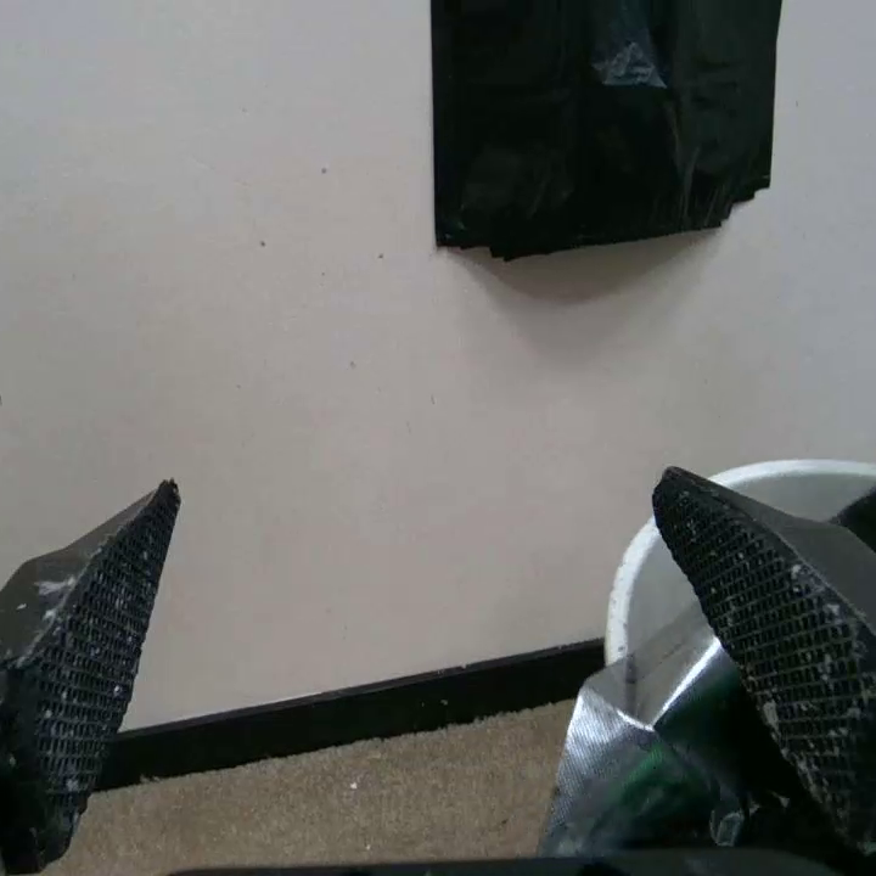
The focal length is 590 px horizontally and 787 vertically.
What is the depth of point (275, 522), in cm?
60.7
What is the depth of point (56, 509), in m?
0.587
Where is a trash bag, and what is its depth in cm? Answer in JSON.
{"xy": [599, 119], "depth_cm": 49.3}
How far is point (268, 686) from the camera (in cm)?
65.3
